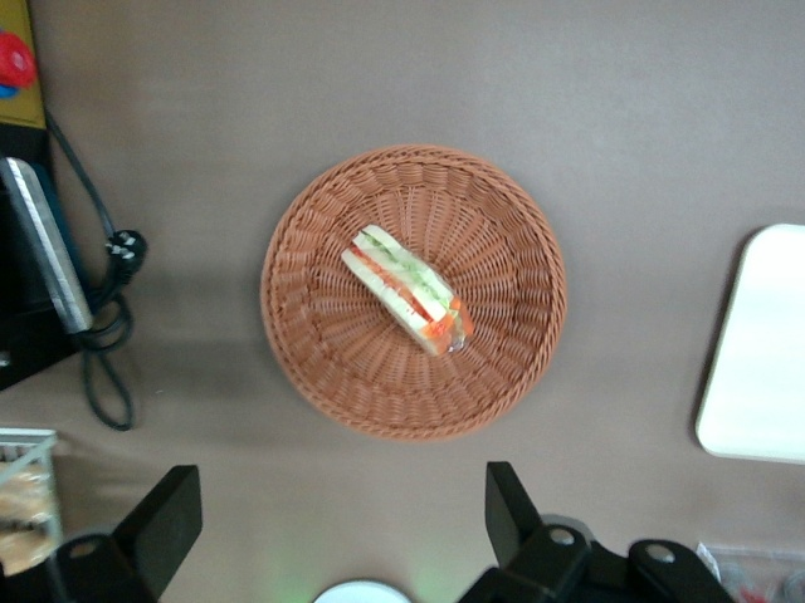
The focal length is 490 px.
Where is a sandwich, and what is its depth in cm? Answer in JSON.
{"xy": [409, 288], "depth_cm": 41.7}
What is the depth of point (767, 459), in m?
0.58
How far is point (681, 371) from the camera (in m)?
0.55
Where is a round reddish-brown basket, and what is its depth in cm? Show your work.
Position in the image: (440, 200)
Opposite edges: (260, 293), (565, 293)
Apparent size = 565 - 260 = 305 px
True size ~ 29.2 cm
Distance = focal length * true size / apparent size = 490 * 29.2 / 305 = 46.9 cm
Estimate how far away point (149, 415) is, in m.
0.56
